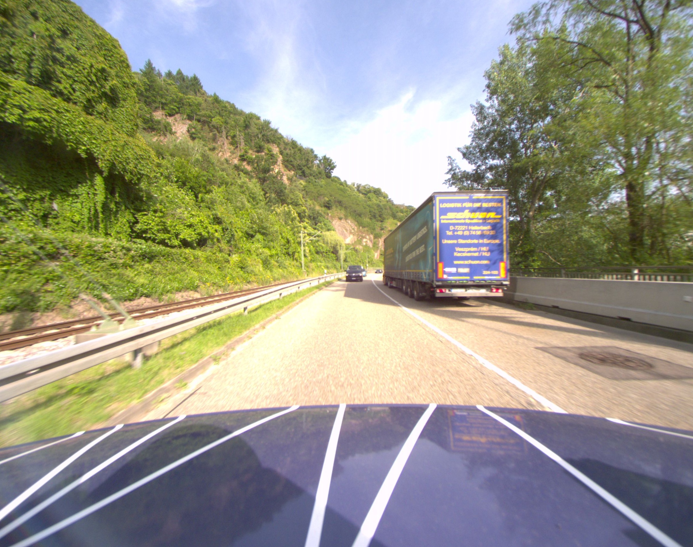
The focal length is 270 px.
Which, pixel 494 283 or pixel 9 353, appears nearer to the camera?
pixel 9 353

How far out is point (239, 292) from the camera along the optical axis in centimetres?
1729

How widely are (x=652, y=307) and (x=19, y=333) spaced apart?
15955mm

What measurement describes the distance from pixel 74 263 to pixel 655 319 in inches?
702

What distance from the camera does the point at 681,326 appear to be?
16.8ft

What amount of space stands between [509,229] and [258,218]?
1315 inches

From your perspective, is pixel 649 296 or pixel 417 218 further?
pixel 417 218

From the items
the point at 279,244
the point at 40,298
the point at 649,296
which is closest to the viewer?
the point at 649,296

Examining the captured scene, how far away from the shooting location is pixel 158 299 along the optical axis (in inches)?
504

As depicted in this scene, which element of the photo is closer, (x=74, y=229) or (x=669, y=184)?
(x=669, y=184)

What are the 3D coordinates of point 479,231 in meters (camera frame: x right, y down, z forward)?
(3.87, -1.22, 7.81)

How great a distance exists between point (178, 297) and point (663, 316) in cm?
1774

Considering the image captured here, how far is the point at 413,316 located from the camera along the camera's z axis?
9.04m

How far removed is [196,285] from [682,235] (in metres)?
19.7

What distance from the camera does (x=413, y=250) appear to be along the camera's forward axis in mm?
12184

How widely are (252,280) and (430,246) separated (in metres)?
18.1

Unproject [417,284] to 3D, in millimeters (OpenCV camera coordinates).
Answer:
(3131, 464, 11795)

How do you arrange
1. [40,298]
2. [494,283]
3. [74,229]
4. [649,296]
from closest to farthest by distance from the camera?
1. [649,296]
2. [494,283]
3. [40,298]
4. [74,229]

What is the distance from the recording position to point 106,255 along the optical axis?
1154cm

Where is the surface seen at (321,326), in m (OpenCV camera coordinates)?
(-0.72, 1.55, 7.74)

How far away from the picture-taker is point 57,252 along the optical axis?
33.0 ft

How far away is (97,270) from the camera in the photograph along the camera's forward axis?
1100cm

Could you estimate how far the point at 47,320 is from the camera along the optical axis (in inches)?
335
